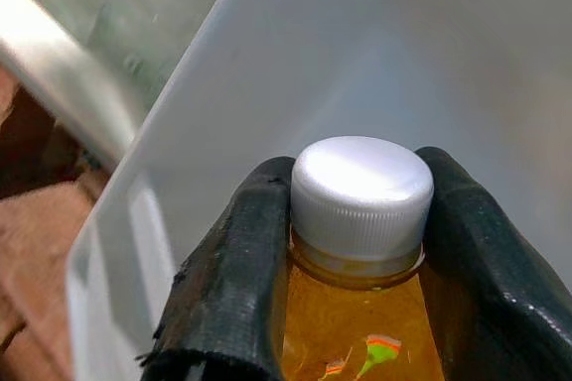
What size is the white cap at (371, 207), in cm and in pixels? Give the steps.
Actual size: about 2.5 cm
Edge pixels: (291, 201), (427, 212)
Apparent size = sqrt((427 - 291)^2 + (212 - 201)^2) = 136 px
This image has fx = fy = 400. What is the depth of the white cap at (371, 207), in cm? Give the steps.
Distance = focal length * actual size / apparent size = 400 * 2.5 / 136 = 7.4 cm
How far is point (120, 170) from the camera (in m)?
0.221
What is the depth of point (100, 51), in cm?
32.5
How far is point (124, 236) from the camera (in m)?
0.215
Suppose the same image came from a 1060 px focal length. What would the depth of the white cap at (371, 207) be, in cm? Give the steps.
Distance = focal length * actual size / apparent size = 1060 * 2.5 / 136 = 19.5 cm
